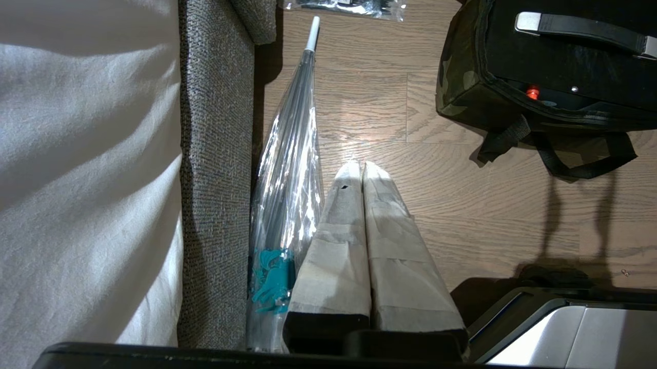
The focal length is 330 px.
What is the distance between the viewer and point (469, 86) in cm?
48.7

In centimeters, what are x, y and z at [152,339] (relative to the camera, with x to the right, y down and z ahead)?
(-12.2, 10.3, 23.1)

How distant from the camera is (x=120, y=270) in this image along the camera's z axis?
0.200 meters

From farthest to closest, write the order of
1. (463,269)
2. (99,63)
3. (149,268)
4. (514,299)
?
(463,269), (514,299), (149,268), (99,63)

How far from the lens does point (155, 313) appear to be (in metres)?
0.238

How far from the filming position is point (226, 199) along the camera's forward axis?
1.265 ft

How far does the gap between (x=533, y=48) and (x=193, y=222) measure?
1.639 feet

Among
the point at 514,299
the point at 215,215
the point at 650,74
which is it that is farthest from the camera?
the point at 650,74

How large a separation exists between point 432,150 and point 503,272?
0.256 metres

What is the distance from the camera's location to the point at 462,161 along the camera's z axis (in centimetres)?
61.0

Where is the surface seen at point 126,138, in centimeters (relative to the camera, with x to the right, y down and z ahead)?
(-12.8, -3.4, 21.0)

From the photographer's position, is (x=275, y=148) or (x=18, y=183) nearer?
(x=18, y=183)

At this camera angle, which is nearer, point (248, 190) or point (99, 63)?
point (99, 63)

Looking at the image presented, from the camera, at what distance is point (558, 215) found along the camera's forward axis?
599 mm

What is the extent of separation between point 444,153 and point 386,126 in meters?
0.118

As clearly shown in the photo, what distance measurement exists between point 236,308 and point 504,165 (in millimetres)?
517

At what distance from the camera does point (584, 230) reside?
596 mm

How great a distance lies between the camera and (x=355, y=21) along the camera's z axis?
63.1 centimetres

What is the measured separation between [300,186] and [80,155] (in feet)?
1.348

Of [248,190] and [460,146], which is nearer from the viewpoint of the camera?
[248,190]

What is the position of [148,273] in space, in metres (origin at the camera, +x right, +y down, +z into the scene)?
(-0.126, 0.058, 0.235)

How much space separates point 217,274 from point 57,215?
217 mm

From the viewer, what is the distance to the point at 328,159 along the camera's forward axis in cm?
61.9
